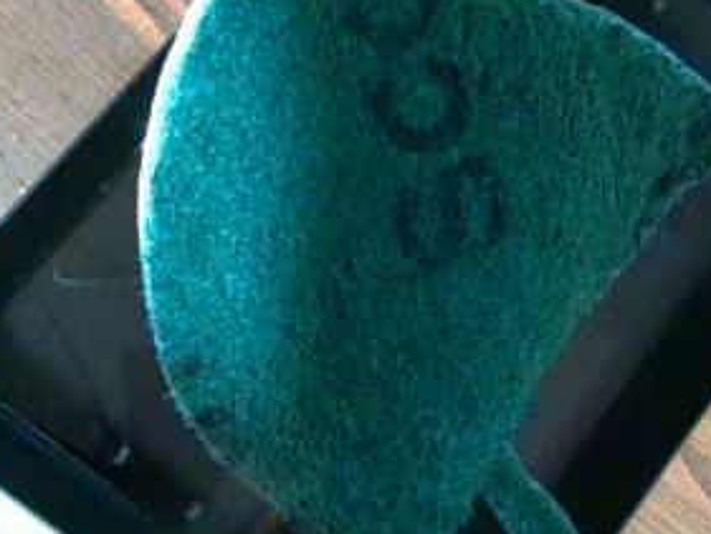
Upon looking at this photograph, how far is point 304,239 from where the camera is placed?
7.6 centimetres

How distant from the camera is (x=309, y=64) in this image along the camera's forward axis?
0.251 feet

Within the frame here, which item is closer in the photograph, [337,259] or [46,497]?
[337,259]

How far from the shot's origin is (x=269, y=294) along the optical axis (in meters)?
0.08

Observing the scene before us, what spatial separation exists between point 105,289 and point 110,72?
0.220 feet

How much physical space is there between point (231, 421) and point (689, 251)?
245mm

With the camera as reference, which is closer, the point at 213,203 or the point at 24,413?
the point at 213,203

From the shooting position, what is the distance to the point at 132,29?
0.26m

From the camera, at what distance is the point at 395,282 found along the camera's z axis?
3.00 inches

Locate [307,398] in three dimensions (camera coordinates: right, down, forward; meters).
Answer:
(-0.004, 0.012, 0.076)

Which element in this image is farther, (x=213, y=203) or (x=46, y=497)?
(x=46, y=497)

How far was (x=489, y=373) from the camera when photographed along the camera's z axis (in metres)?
0.08

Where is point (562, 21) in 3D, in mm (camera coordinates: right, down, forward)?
(20, -24, 78)

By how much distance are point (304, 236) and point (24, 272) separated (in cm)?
18.9

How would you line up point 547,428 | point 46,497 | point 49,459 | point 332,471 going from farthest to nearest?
point 547,428, point 49,459, point 46,497, point 332,471

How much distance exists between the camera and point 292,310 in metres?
0.08

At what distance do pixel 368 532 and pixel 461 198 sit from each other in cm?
3.2

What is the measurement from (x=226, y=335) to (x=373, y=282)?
1.4 cm

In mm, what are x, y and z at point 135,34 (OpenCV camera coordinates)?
(-68, -73, 255)

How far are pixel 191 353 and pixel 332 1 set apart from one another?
35mm

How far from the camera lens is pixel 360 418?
7.6 cm

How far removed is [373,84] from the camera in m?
0.08

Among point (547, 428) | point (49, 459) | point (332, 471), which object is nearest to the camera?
point (332, 471)
